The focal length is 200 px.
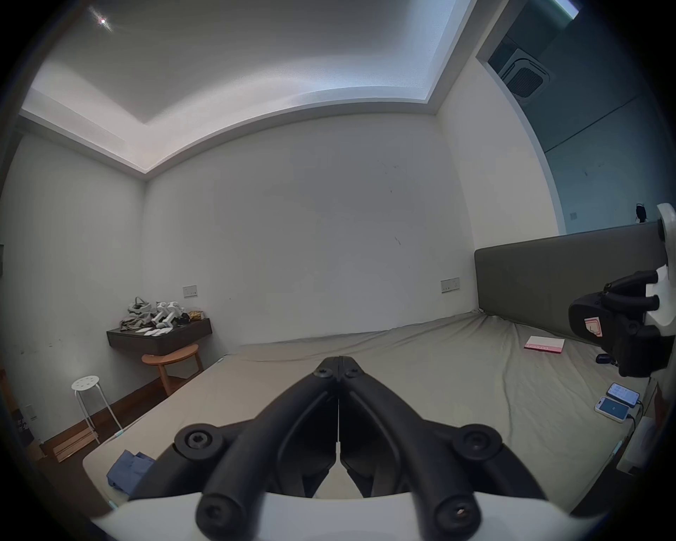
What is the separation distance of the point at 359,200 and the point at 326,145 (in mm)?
573

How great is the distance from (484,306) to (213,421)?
181.8 centimetres

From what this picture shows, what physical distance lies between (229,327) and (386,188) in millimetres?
1687

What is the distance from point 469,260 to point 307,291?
1326 millimetres

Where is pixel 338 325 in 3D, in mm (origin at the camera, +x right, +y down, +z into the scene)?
(0, 402, 1445)

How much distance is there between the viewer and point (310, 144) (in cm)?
144.9

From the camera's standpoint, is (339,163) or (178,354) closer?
(178,354)

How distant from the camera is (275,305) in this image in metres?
1.457

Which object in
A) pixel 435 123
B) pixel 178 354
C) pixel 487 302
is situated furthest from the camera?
pixel 435 123

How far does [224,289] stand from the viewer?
146.7cm

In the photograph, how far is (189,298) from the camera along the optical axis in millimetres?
1474

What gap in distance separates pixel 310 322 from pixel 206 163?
5.836 feet

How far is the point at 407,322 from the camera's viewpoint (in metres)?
1.434

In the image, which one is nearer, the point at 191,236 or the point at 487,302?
the point at 487,302

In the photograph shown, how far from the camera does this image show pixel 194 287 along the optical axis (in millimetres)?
1473

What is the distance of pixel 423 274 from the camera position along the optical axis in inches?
56.40

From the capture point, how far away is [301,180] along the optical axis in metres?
1.451

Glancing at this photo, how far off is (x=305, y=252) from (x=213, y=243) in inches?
32.08

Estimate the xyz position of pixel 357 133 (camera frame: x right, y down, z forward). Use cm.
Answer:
(16.4, -117.2, 144.0)

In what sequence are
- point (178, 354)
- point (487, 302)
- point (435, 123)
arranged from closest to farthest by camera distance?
point (178, 354) < point (487, 302) < point (435, 123)

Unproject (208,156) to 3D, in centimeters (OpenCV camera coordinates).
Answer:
(-125.5, -111.9, 146.9)

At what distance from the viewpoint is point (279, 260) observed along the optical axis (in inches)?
57.32
